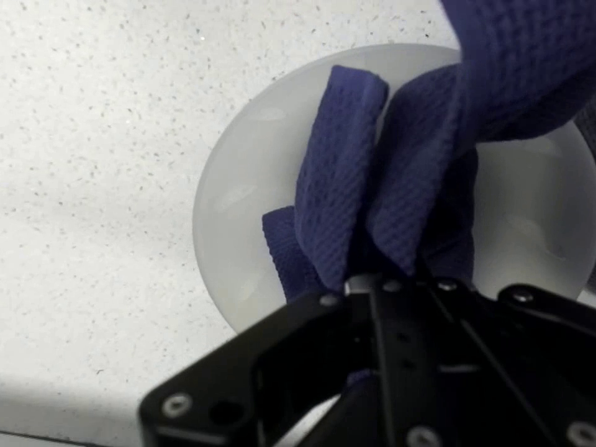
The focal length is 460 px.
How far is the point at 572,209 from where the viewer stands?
0.738 ft

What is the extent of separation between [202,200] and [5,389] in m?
0.364

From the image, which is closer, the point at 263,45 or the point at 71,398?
the point at 263,45

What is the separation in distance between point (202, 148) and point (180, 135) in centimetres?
1.6

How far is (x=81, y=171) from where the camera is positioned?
327mm

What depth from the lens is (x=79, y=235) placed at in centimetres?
35.3

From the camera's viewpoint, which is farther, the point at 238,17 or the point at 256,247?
the point at 238,17

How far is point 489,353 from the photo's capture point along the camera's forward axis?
93mm

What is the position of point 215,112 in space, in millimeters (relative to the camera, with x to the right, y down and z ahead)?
(-54, -73, 299)

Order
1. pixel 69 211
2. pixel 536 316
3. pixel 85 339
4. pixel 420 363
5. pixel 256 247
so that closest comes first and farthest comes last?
pixel 420 363 → pixel 536 316 → pixel 256 247 → pixel 69 211 → pixel 85 339

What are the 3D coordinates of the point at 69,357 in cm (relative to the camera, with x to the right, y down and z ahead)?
(-20.5, 12.1, 41.5)

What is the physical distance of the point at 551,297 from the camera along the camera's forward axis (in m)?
0.119

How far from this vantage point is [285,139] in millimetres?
209

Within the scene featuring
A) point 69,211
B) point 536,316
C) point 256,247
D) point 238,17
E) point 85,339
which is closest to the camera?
point 536,316

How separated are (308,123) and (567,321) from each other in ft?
0.438

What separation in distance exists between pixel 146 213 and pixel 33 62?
0.119 meters

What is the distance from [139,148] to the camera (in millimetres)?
315

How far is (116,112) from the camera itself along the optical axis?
0.305 m

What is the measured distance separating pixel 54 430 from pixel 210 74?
0.395 metres

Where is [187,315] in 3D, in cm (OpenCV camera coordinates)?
(-9.2, 7.6, 37.9)

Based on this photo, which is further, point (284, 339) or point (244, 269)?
point (244, 269)

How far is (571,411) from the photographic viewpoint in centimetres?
7.4

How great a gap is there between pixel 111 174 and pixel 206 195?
13.9cm
